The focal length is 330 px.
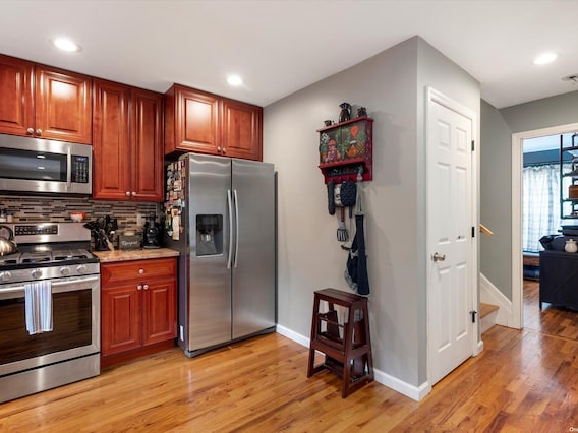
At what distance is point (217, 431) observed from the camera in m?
1.90

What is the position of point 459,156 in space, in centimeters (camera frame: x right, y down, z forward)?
(138, -49, 270)

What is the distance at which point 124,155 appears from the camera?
2992mm

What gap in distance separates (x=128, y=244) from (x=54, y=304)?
0.88 metres

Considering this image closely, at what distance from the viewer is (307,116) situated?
3.08 meters

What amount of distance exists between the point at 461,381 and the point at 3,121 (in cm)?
398

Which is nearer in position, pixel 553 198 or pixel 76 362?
pixel 76 362

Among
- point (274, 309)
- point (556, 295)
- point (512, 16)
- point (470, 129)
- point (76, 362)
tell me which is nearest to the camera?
point (512, 16)

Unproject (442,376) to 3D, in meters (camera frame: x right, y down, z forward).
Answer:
(1.15, 1.21, 2.51)

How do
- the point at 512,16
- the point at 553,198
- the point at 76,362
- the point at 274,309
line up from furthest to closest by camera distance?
the point at 553,198 → the point at 274,309 → the point at 76,362 → the point at 512,16

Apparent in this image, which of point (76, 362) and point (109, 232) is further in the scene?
point (109, 232)

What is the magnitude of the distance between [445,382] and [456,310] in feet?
1.82

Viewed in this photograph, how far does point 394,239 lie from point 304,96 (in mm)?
1628

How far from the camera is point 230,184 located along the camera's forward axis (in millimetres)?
3063

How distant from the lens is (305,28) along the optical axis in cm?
213

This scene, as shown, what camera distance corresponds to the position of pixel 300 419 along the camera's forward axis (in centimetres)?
203

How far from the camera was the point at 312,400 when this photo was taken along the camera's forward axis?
2219 mm

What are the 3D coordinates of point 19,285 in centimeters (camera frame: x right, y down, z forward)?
(-182, 46, 216)

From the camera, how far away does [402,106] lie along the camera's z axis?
7.63 feet

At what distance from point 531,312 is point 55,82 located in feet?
18.8

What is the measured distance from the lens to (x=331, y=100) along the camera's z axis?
9.35 feet

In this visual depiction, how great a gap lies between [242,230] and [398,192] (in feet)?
4.89

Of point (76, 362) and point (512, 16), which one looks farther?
point (76, 362)
